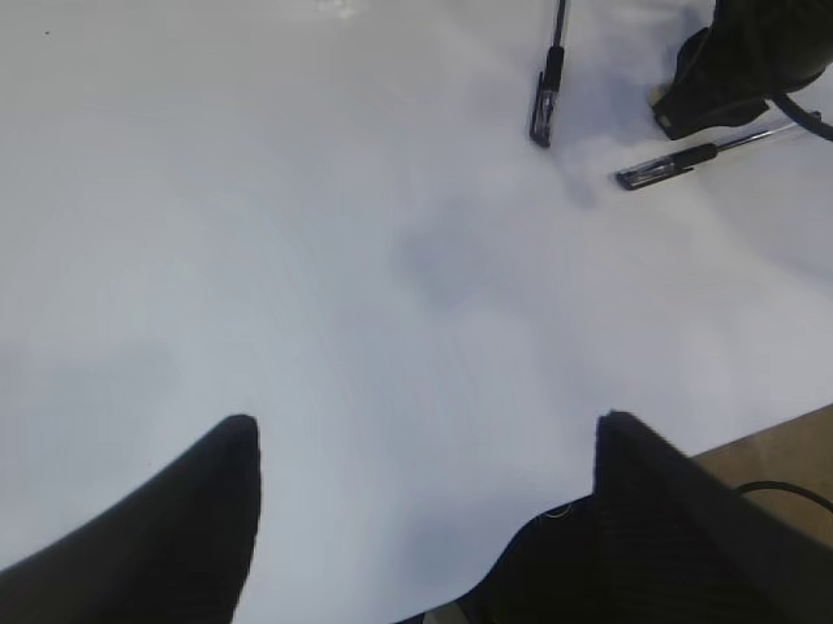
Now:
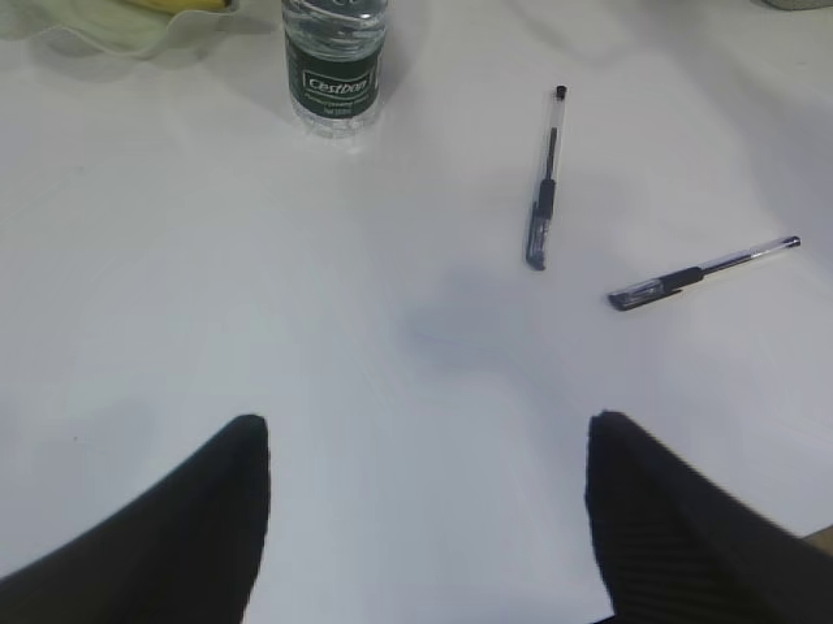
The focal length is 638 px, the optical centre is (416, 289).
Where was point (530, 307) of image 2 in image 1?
[533, 187]
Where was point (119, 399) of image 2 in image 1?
[101, 283]
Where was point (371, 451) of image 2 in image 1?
[367, 335]
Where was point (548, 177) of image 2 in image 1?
[556, 44]
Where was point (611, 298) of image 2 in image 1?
[618, 177]
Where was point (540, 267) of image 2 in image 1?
[545, 143]
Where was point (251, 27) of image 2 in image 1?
out of view
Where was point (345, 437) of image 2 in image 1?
[340, 321]
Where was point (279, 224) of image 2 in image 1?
[262, 96]
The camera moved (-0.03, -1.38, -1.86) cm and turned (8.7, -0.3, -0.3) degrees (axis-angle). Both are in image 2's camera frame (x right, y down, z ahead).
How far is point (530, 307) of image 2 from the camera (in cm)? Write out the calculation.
Same point in image 1: (533, 187)
Lens distortion: small
With the camera's turn undone = (533, 187) rotated by (-8.7, 0.3, 0.3) degrees = (535, 285)
Parallax in y = 285 - 307 = -22 px
Pixels from centre = 285 - 289 = -4 px
Depth = (focal length · move down - pixels from centre · move ahead) / parallax = (638 · (-1.38) - (-4) · (-1.86)) / (-22) = (-880.44 - 7.44) / (-22) = -887.88 / (-22) = 40.4 cm
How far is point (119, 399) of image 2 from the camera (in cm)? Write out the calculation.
Same point in image 1: (101, 283)
Lens distortion: small
With the camera's turn undone = (101, 283) rotated by (-8.7, 0.3, 0.3) degrees = (102, 379)
Parallax in y = 379 - 399 = -20 px
Pixels from centre = 379 - 289 = 90 px
Depth = (focal length · move down - pixels from centre · move ahead) / parallax = (638 · (-1.38) - 90 · (-1.86)) / (-20) = (-880.44 - (-167.4)) / (-20) = -713.04 / (-20) = 35.7 cm
